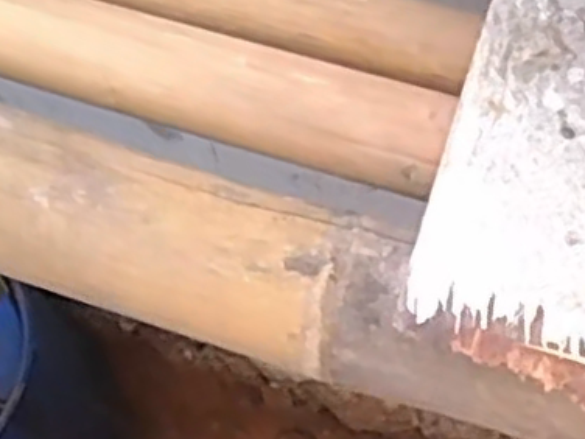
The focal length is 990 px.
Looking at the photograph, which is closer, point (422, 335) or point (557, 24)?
point (422, 335)

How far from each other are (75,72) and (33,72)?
25 mm

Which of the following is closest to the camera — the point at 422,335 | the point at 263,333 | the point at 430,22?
the point at 422,335

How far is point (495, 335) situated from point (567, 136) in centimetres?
10.6

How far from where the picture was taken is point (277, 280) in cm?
43.3

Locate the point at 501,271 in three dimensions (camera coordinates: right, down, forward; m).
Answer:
(0.086, 0.021, 0.407)

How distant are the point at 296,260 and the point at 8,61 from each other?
194mm

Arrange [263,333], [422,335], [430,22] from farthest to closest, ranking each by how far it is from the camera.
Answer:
[430,22]
[263,333]
[422,335]

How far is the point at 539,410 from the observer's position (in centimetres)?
41.9

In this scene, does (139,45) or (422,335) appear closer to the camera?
(422,335)

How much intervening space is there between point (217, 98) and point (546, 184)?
161 mm

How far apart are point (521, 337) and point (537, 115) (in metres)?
0.111

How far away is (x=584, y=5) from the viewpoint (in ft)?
1.600

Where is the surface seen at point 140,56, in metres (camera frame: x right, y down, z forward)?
(-0.075, -0.081, 0.489)

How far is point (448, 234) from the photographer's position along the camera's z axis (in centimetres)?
41.5

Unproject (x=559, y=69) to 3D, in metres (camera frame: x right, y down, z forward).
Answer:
(0.127, -0.071, 0.465)

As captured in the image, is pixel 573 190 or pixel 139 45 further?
pixel 139 45

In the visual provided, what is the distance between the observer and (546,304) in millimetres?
400

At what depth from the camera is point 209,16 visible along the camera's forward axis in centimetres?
51.6

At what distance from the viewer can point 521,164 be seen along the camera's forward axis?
1.428 feet

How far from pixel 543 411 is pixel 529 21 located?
190mm

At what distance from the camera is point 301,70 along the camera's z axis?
1.580ft

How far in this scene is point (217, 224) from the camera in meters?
0.445
